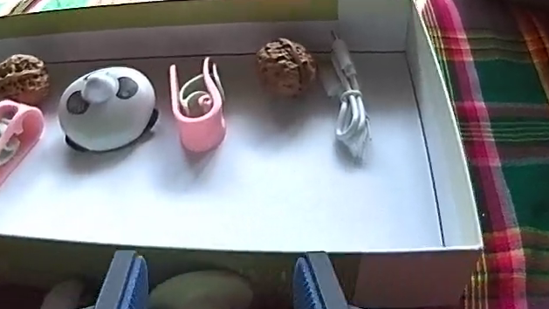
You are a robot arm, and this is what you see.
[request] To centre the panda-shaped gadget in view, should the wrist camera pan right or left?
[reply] left
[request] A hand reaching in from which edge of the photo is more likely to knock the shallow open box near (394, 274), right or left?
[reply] right
